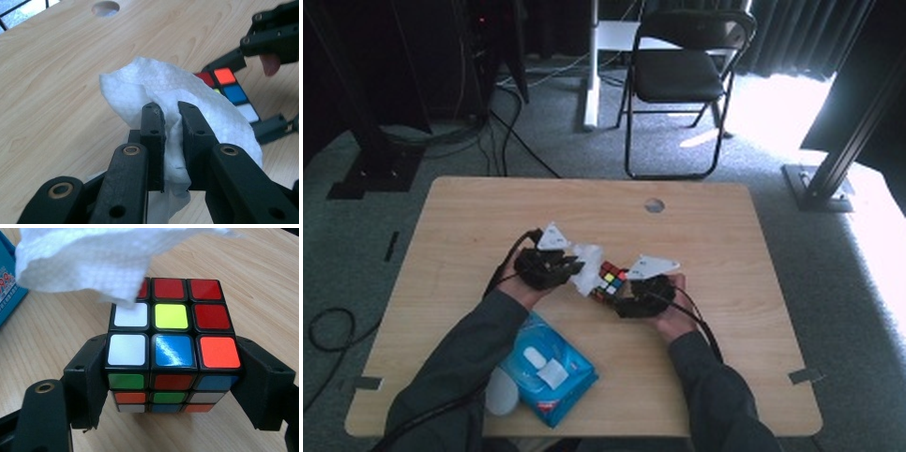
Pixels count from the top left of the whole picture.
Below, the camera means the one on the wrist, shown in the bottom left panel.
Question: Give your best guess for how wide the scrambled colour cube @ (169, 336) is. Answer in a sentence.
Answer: Width-wise, the scrambled colour cube @ (169, 336) comes in at 5.0 cm.

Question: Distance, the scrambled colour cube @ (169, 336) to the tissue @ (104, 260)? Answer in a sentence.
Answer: Between the scrambled colour cube @ (169, 336) and the tissue @ (104, 260), the distance is 3.9 cm.

